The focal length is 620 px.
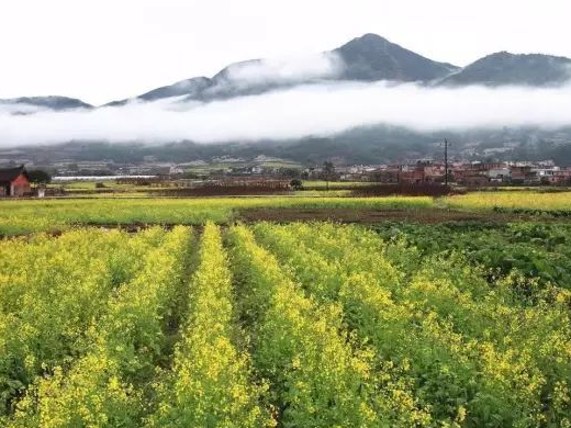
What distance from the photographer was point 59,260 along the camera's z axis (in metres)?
20.3

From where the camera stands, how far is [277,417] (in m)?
9.92

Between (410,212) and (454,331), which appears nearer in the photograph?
(454,331)

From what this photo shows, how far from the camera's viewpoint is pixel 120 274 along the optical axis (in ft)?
65.1

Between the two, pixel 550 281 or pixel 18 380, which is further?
pixel 550 281

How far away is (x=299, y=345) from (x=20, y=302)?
781 centimetres

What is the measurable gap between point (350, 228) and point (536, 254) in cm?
1303

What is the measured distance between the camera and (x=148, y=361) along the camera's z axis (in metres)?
11.7

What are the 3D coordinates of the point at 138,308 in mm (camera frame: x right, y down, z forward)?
(-3153, 2044, 13226)

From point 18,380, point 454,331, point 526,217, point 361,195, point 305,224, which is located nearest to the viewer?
point 18,380

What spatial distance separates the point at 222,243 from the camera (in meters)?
31.3

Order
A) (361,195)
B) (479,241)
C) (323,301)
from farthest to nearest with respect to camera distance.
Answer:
(361,195), (479,241), (323,301)

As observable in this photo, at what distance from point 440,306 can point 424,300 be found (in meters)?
0.63

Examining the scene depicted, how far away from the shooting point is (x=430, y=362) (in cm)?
1017

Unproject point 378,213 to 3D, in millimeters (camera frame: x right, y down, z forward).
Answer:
(7599, -42, 51051)

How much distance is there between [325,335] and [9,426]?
203 inches

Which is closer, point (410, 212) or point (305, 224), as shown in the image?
point (305, 224)

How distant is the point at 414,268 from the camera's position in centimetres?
2088

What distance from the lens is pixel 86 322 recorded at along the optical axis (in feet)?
44.8

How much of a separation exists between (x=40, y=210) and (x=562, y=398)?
48.0 metres

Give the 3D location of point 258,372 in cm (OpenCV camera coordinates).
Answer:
(-48, 285, 1112)

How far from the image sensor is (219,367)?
8607 millimetres

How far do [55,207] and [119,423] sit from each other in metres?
48.7
